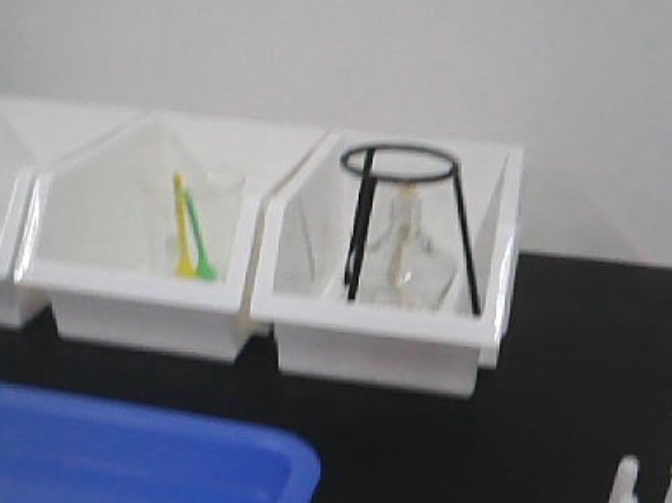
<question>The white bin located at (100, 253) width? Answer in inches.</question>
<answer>6.1</answer>
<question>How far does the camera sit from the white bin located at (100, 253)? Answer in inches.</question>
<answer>24.8</answer>
